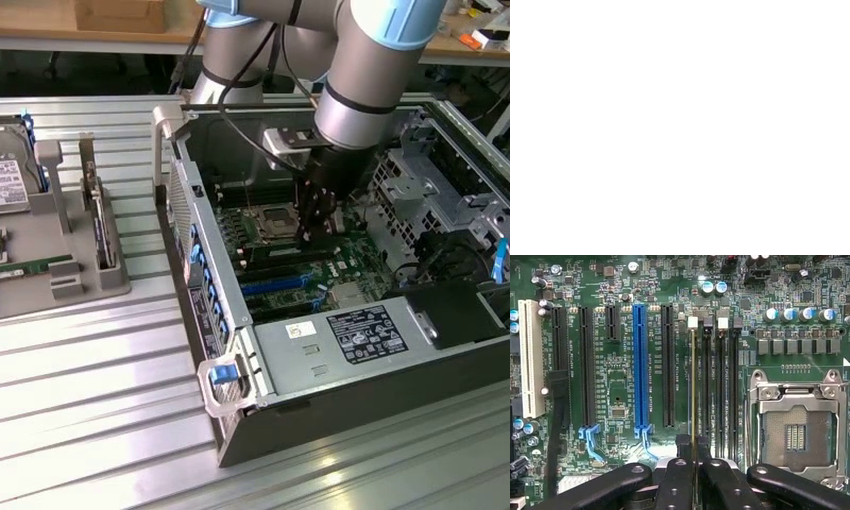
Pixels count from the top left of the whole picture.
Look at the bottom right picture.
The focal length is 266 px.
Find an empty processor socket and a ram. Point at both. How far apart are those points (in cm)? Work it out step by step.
Empty processor socket: pixel (795, 436), depth ~ 20.1 cm
Ram: pixel (694, 393), depth ~ 20.0 cm
Gap in the image plane ~ 8.4 cm
Depth gap = 20.1 - 20.0 = 0.1 cm
Straight-line distance = sqrt(gap in the image plane**2 + depth gap**2) = sqrt(8.4**2 + 0.1**2) = 8.4 cm
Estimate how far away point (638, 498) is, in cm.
9.4
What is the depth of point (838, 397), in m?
0.20
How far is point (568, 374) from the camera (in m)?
0.20
